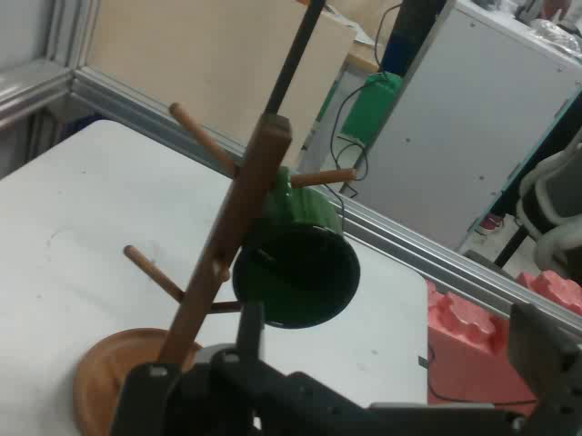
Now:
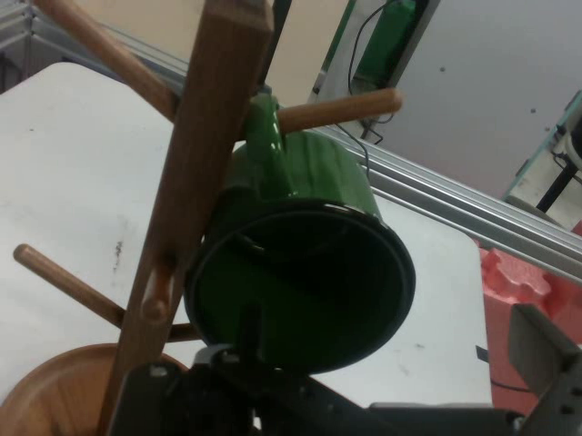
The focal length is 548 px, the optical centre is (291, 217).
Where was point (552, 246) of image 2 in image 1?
[492, 290]
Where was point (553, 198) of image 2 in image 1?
[509, 255]
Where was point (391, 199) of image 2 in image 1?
[361, 243]
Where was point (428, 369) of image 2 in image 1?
[380, 369]
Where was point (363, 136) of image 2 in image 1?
[341, 191]
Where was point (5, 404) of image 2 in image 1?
[83, 362]
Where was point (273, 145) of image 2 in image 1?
[287, 195]
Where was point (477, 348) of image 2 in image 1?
[419, 358]
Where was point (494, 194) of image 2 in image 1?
[447, 245]
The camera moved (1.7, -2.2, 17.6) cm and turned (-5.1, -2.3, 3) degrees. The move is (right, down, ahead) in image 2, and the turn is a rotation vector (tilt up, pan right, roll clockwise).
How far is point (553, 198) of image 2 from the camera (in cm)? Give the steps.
Same point in image 1: (509, 255)
Lens distortion: small
Corrected for the turn = (509, 255) rotated by (5.1, 2.3, -3) degrees = (535, 194)
Disparity in x = 535 - 553 = -18 px
Pixels from centre = 535 - 291 = 244 px
Depth = (focal length × move right - pixels from centre × move ahead) / disparity = (548 × 1.7 - 244 × 17.6) / (-18) = (931.6 - 4294.4) / (-18) = -3362.8 / (-18) = 186.8 cm
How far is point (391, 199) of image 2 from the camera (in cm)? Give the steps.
Same point in image 1: (361, 243)
Lens distortion: small
Corrected for the turn = (361, 243) rotated by (5.1, 2.3, -3) degrees = (383, 190)
Disparity in y = 190 - 199 = -9 px, too small to triangulate
Depth by eye ≈ 91.5 cm
